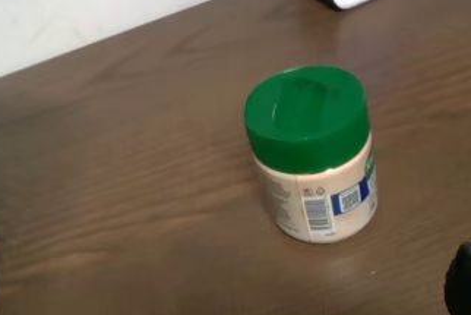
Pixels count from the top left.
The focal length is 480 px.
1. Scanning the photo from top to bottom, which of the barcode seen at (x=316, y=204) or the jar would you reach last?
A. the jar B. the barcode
B
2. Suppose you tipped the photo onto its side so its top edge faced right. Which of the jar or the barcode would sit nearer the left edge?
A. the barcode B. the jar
A
